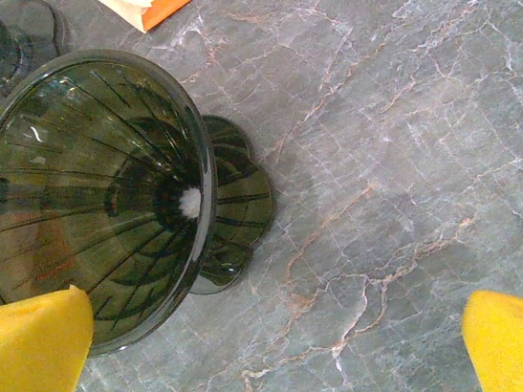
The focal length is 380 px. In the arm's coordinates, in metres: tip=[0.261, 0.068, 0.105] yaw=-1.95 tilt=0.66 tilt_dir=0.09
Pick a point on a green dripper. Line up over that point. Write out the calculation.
Green dripper: pixel (92, 201)
Going straight down, the gripper lands at: (340, 264)
Error right in the image: about -0.106 m
Error up in the image: about 0.030 m
Image right, in the arm's axes = (cos(yaw), sin(yaw)) = (cos(-1.95), sin(-1.95)) = (-0.370, -0.929)
Image up, in the arm's axes = (-sin(yaw), cos(yaw)) = (0.929, -0.370)
Move = error right * image right + error up * image up = -0.106 * (-0.370, -0.929) + 0.030 * (0.929, -0.370) = (0.067, 0.087) m
Goal = tip + move = (0.261, 0.068) + (0.067, 0.087) = (0.328, 0.155) m
Length of the move = sqrt(0.067^2 + 0.087^2) = 0.110 m
Lined up to begin with (within 0.02 m)? 0.110 >= 0.02, so no
